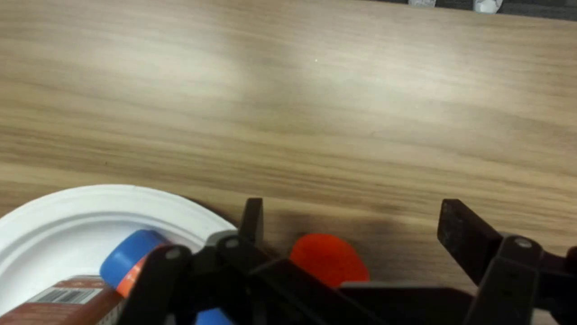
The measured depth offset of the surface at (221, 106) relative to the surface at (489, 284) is 111 mm.
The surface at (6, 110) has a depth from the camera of 200 mm.
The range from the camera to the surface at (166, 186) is 202 mm.
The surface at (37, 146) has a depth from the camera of 201 mm.
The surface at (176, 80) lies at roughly 198 mm from the camera.
